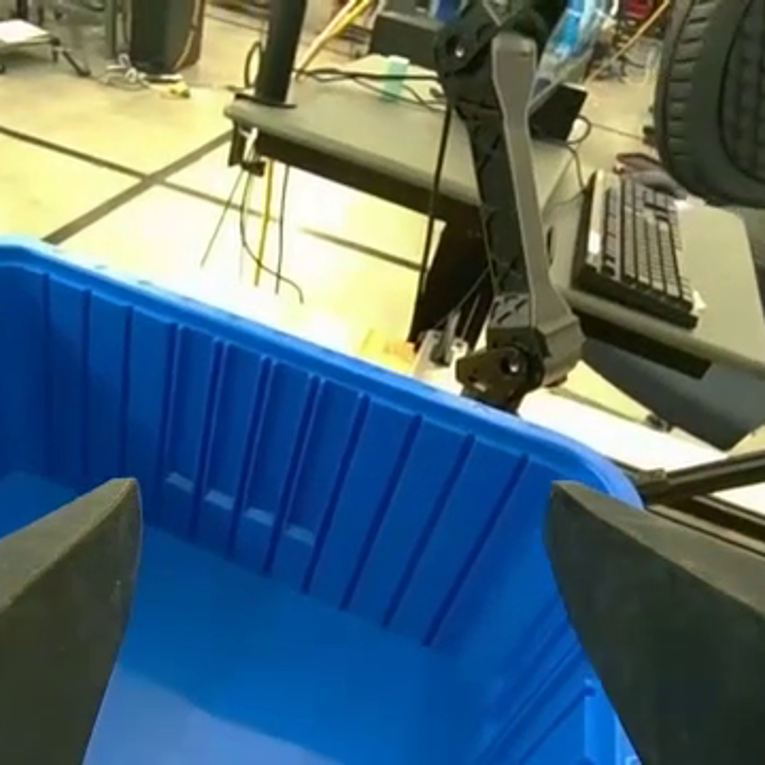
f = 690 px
1. How far across, left or right, is the bin at (351, 636) from the jaws? Roughly is fine.
37 millimeters right, more or less.
2. Guess how far the bin at (351, 636) is from the lens. Roughly is fine.
I'd estimate 490 millimeters.
3. wrist camera: gripper needs up or down to point at the bin at (351, 636)?
Nudge it down.
